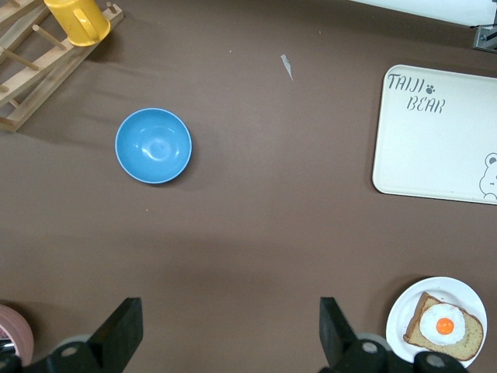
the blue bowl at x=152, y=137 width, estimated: 5.3 inches
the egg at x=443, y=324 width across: 3.7 inches
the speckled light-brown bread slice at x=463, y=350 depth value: 24.3 inches
